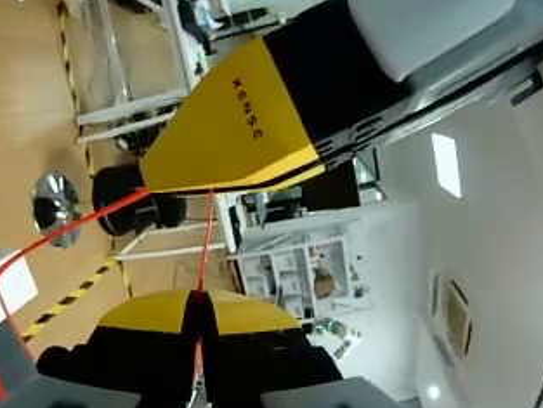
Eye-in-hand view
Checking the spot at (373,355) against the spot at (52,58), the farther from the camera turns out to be the spot at (373,355).
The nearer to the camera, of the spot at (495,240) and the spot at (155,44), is the spot at (495,240).
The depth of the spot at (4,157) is 4 feet.
